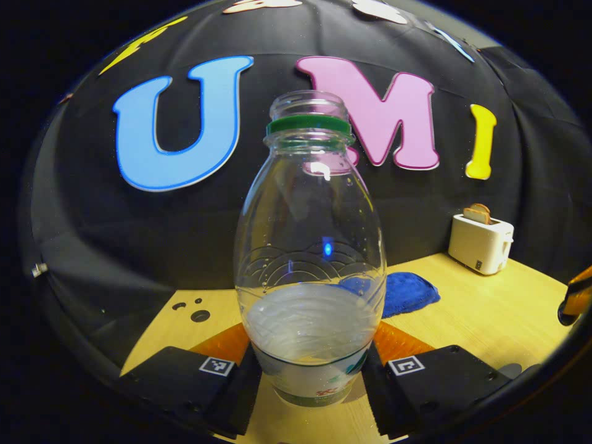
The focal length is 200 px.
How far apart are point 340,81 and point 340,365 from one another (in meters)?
0.443

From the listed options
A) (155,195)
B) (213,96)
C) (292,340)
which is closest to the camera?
(292,340)

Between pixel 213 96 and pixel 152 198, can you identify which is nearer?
pixel 213 96

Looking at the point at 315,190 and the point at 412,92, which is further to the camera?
the point at 412,92

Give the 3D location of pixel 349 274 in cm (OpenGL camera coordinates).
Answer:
(2.0, -2.3, -7.0)

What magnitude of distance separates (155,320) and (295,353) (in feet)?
1.554

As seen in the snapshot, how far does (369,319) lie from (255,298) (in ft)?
0.167

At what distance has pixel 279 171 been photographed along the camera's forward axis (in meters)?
0.076

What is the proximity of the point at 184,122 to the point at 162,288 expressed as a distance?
0.493 m

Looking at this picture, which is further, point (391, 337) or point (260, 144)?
point (260, 144)

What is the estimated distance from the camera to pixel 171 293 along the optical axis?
0.452 metres

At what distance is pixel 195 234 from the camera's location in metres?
0.405

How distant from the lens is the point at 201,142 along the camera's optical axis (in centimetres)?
31.7

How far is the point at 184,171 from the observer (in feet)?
1.098

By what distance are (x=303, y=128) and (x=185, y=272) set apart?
1.670 ft

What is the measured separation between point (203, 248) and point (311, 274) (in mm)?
420

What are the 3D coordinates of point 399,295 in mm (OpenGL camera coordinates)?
(208, -169, -336)

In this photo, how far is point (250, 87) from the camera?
287mm

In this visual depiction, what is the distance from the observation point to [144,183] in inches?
12.80

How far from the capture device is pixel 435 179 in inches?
15.90

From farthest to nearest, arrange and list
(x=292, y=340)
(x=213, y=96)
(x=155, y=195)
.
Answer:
(x=155, y=195) > (x=213, y=96) > (x=292, y=340)

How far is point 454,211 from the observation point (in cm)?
45.7

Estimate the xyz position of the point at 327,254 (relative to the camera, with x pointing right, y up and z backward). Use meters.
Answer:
(0.011, -0.013, -0.069)
